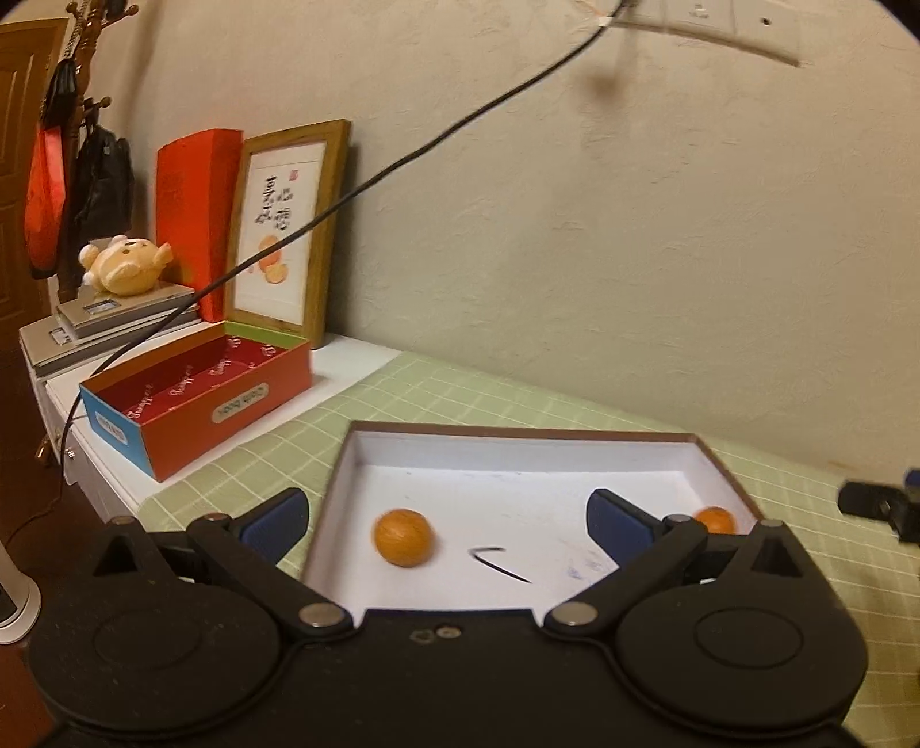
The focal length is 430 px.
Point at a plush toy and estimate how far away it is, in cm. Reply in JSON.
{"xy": [129, 266], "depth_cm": 59.9}
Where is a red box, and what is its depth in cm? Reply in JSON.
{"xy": [148, 406], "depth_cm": 42.4}
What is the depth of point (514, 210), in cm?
50.1
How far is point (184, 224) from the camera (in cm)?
66.2
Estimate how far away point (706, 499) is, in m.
0.34
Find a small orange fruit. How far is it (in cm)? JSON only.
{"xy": [403, 538], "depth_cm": 25.7}
